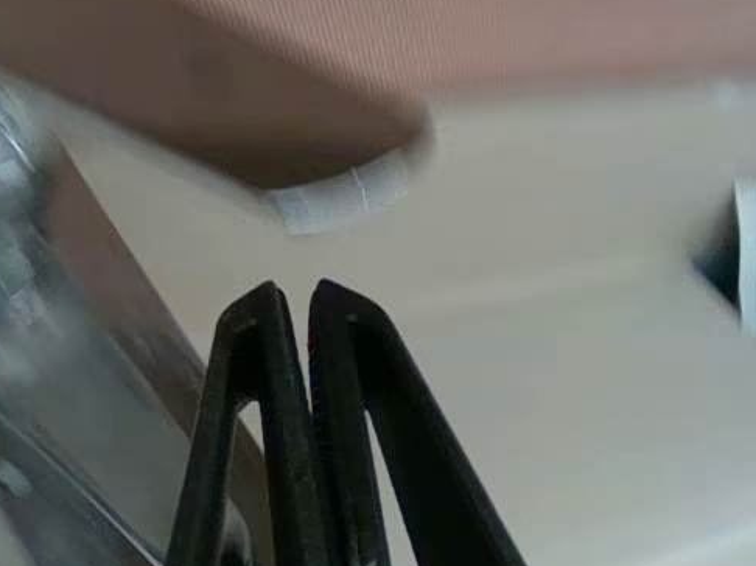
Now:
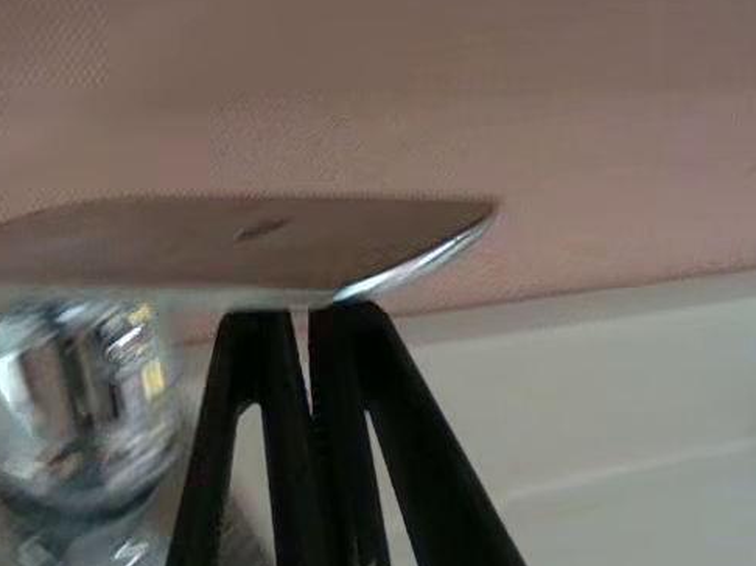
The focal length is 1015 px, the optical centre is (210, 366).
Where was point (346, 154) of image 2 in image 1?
out of view
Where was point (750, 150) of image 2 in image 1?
out of view
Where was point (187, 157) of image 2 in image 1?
out of view
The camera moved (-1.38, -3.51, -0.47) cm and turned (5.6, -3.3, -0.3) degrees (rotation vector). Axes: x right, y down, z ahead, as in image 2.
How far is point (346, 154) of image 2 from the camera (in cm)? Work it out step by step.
In image 1: out of view, so can't triangulate
Depth by eye ≈ 28.2 cm
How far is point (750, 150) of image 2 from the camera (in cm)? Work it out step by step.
In image 1: out of view, so can't triangulate
Depth by eye ≈ 33.4 cm
